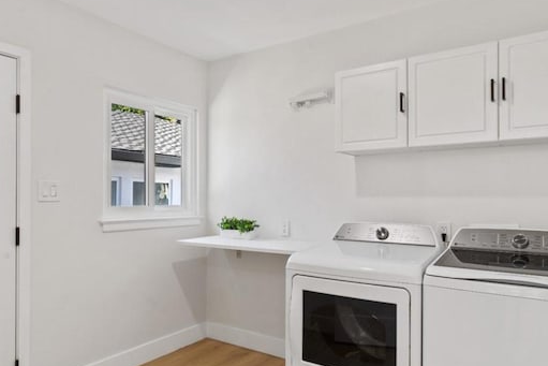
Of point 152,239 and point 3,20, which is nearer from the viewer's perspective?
point 3,20

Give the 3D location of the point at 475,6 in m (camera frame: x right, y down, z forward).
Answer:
(1.20, -1.04, 2.28)

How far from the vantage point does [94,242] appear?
259 cm

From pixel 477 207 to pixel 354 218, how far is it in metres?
0.78

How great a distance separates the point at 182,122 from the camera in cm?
339

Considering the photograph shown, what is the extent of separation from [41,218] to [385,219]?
2.14 meters

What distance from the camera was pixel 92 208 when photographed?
102 inches

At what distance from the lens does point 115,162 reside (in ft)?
9.26

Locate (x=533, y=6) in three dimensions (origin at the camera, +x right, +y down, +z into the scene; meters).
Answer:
(1.44, -0.97, 2.12)

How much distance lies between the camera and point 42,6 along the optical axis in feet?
7.72

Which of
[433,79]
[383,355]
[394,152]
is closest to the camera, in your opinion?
[383,355]

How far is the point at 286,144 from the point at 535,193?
167 centimetres

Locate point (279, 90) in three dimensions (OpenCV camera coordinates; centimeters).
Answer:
(4, -73, 305)

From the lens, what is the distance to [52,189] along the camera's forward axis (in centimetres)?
235

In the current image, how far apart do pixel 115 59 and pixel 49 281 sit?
1.54 m

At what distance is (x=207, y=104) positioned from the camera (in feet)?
11.5

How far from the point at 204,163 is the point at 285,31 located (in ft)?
4.35

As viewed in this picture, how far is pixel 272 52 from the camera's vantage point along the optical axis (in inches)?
122

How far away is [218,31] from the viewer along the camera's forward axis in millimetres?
2861

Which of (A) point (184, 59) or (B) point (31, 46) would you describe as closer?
(B) point (31, 46)

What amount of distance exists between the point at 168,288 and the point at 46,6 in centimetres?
210

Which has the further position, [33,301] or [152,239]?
[152,239]

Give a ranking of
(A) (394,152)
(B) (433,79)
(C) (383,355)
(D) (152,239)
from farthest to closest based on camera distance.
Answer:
(D) (152,239) > (A) (394,152) > (B) (433,79) > (C) (383,355)
